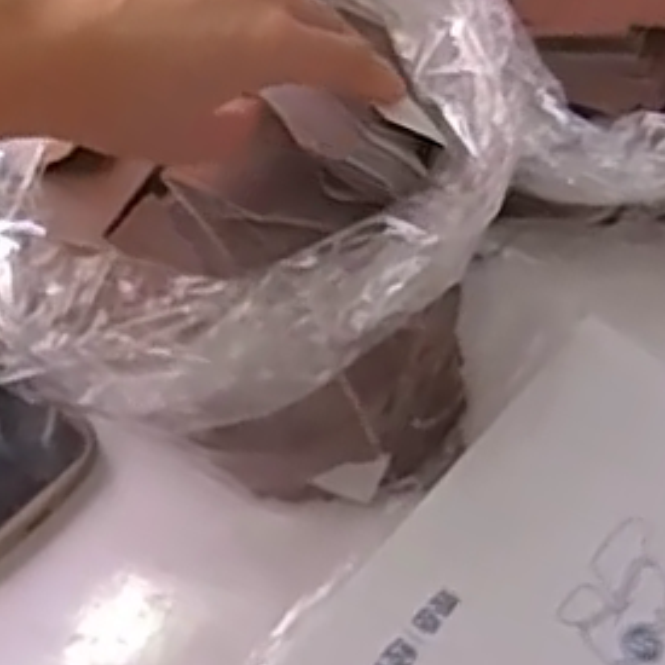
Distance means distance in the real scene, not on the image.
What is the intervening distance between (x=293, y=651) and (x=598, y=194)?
0.644 ft

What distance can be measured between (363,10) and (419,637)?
224mm

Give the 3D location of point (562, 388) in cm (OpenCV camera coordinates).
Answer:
(8.1, 2.0, 49.1)

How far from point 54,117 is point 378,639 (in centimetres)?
19.8

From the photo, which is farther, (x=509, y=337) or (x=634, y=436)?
(x=509, y=337)

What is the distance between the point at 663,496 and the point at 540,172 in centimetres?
12.4

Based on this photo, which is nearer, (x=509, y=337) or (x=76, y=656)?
(x=76, y=656)

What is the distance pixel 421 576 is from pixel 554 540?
0.047 meters

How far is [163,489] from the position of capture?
20.03 inches

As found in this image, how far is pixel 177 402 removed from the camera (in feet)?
1.456

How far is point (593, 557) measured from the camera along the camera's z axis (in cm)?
46.6

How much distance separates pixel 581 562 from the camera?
0.465 m

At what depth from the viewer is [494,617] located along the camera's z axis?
45.6 cm

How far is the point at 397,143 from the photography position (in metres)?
0.486

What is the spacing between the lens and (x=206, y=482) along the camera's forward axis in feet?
1.676

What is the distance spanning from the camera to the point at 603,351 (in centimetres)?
50.1

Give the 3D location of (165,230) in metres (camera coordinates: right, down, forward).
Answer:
(-0.062, -0.038, 0.504)

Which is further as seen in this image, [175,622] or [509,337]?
[509,337]

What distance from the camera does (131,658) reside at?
47.7cm

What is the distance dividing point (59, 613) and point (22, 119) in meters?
0.186

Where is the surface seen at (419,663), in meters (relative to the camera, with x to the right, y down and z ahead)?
(0.028, 0.107, 0.447)
